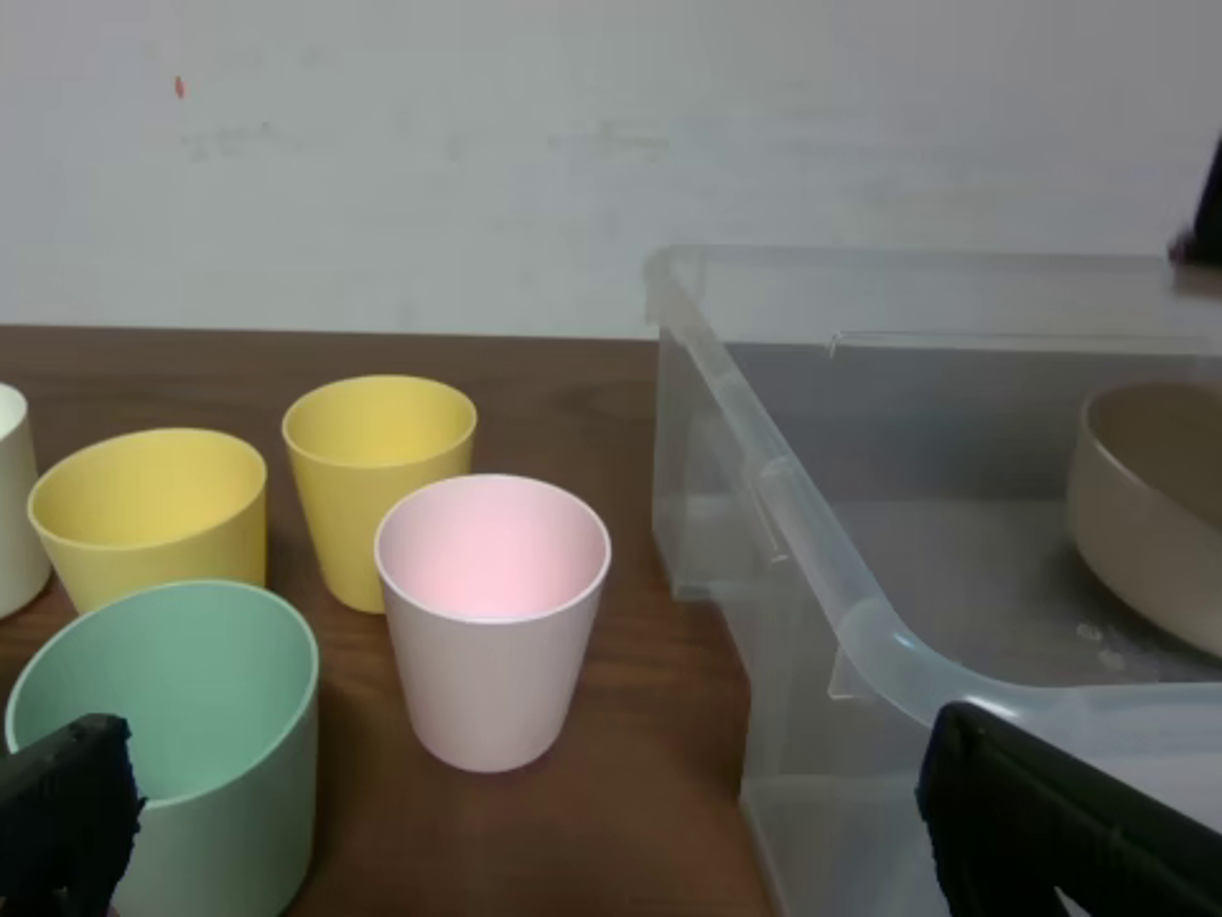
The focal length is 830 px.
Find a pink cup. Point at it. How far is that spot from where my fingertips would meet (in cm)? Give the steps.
Where the fingertips would meet: pixel (503, 753), depth ≈ 9.5 cm
Pink cup: pixel (492, 538), depth ≈ 30.4 cm
Ahead = object depth - fingertip depth = 30.4 - 9.5 = 20.9 cm
Right of the fingertips ≈ -0.6 cm
Down from the fingertips ≈ -0.5 cm
Straight-line distance = √(ahead² + right² + down²) = √(20.9² + (-0.6)² + (-0.5)²) = 20.9 cm
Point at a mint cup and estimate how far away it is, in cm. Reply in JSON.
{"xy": [192, 661], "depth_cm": 25.3}
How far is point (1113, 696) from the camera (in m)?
0.150
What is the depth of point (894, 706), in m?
0.156
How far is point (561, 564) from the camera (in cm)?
29.1
